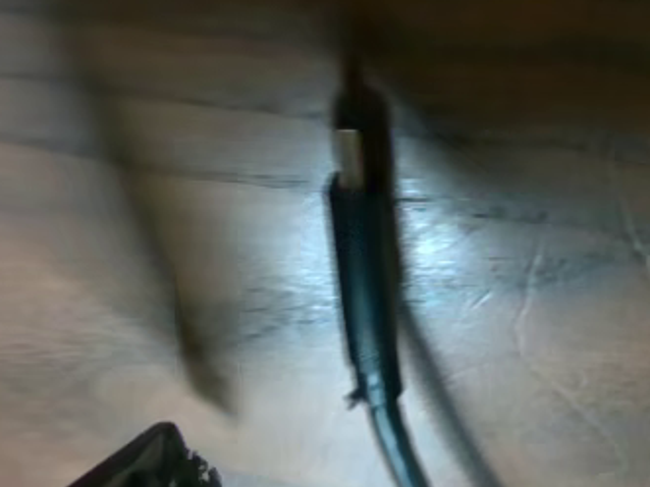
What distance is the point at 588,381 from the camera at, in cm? 9.7
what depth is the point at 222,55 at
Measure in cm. 7.5
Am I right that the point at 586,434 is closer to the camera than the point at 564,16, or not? no
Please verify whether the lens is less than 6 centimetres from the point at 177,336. no
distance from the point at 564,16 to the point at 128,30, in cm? 4.8
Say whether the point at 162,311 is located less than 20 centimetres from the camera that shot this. yes
